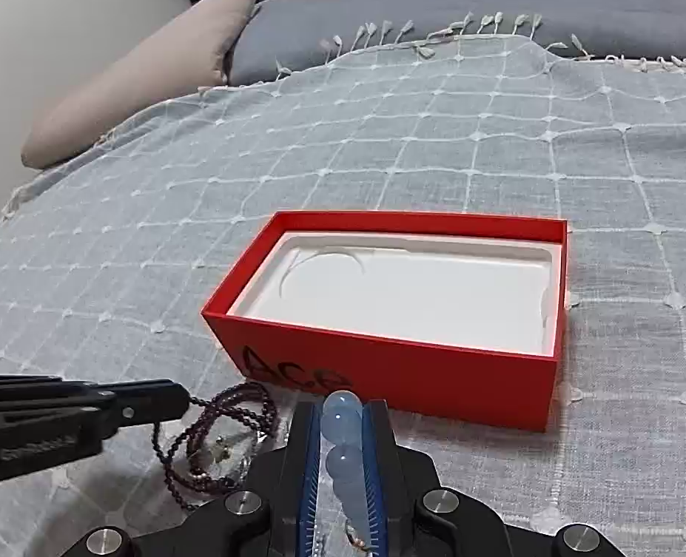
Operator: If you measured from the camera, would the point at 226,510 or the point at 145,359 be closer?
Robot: The point at 226,510
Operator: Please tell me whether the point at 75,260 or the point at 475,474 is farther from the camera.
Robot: The point at 75,260
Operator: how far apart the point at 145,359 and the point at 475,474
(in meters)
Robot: 0.240 metres
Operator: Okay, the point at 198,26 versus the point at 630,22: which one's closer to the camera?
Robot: The point at 630,22
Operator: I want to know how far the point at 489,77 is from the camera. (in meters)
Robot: 0.554 metres
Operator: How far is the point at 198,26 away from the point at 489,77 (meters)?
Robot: 0.668 metres
